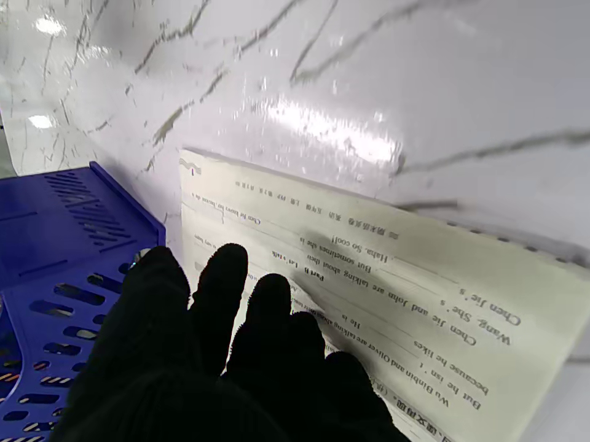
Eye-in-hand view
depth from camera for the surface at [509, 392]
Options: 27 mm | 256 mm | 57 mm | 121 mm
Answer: 121 mm
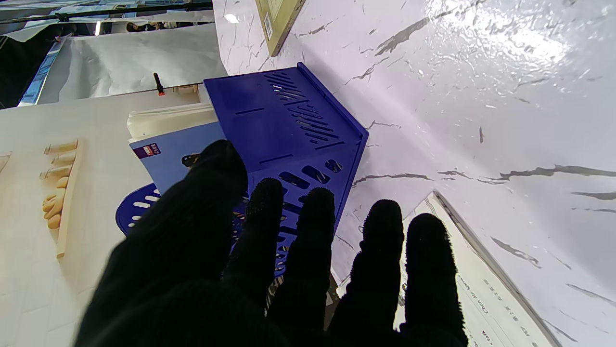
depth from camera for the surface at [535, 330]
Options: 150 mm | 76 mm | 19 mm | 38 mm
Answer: 150 mm
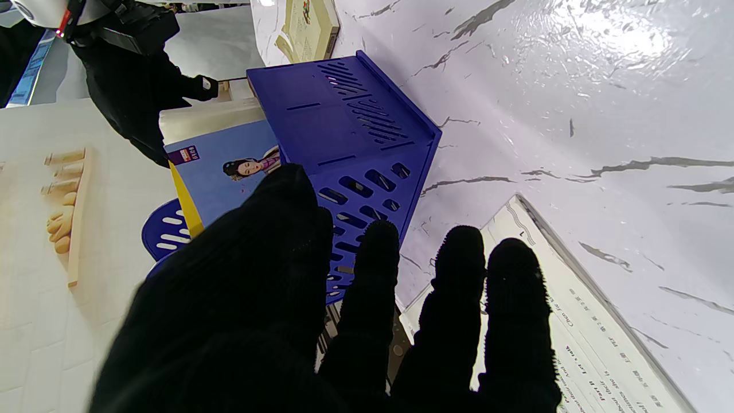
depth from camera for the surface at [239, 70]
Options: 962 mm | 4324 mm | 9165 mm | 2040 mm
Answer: 2040 mm
